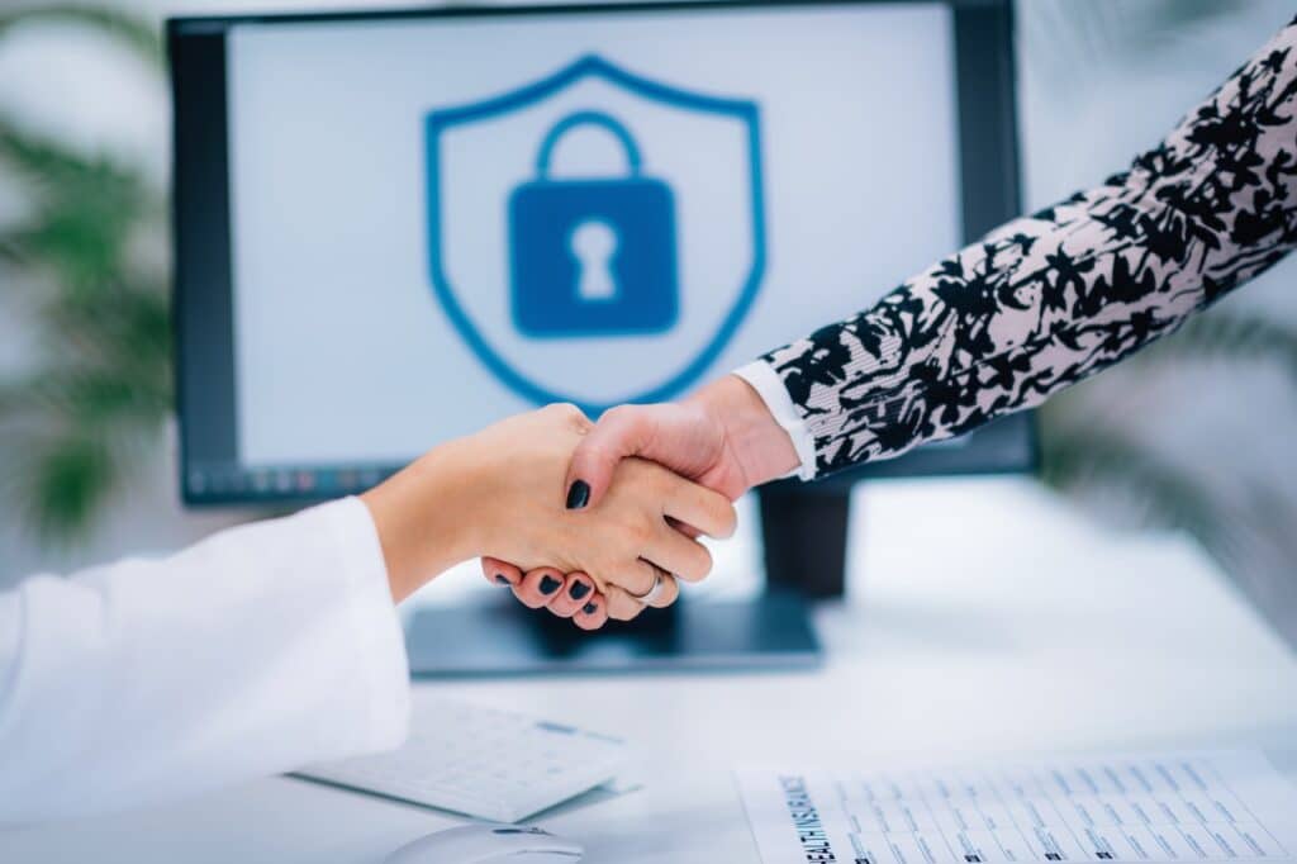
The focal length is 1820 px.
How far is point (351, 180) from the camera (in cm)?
114.1
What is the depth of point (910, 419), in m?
0.990
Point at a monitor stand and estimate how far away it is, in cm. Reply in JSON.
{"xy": [670, 628], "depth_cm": 115.3}
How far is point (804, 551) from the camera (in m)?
1.235
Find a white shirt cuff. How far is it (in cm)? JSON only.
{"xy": [373, 627], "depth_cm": 81.1}
